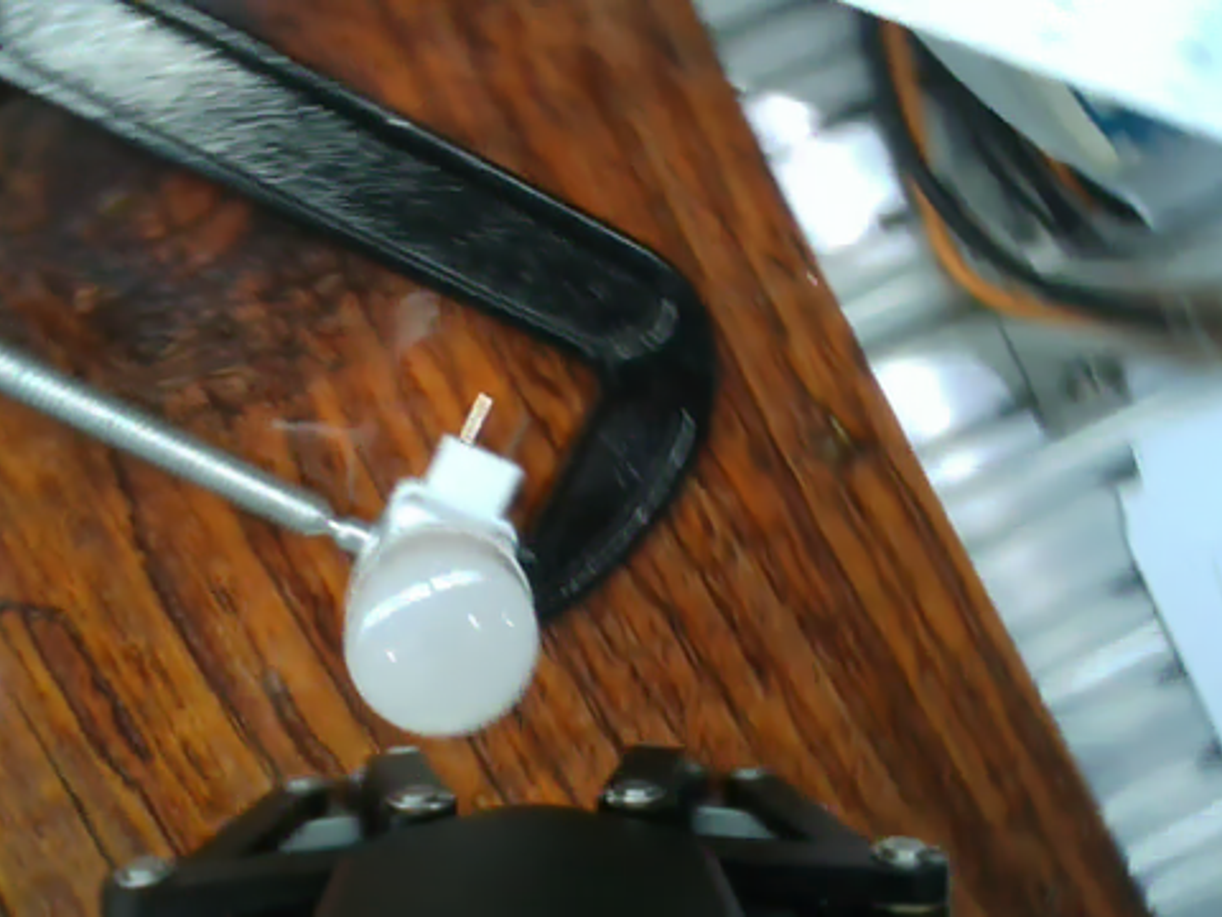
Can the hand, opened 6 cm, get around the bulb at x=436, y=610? Yes
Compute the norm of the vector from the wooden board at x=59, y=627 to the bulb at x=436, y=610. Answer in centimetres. 17.1 cm
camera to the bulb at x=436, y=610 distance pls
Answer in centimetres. 28.6 cm
